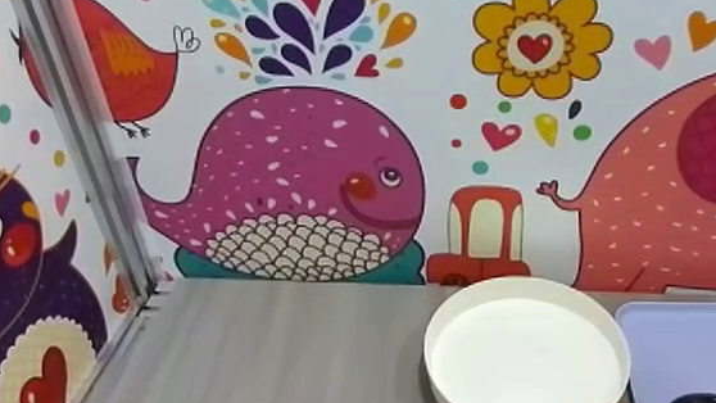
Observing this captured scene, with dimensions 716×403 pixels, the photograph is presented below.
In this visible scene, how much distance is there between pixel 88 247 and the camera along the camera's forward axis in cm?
88.4

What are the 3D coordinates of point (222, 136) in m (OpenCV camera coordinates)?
(-0.163, -0.080, 0.826)

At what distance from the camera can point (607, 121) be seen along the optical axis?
71.5cm

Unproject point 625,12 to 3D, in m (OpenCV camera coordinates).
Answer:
(0.268, -0.188, 0.644)

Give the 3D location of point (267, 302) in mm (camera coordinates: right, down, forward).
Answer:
(-117, 132, 893)

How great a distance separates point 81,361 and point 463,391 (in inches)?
19.59

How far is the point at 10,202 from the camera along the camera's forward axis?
2.447 ft

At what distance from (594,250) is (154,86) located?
57.0cm

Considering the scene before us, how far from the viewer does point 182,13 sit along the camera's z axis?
2.425 feet

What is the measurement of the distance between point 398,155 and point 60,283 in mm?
432

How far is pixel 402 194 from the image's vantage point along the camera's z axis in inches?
32.43

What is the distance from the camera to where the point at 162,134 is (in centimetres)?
84.1

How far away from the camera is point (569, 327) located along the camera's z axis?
73.6 centimetres

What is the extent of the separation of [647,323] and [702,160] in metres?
0.20

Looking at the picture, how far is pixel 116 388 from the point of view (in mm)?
816

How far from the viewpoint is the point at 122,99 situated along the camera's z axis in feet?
2.69
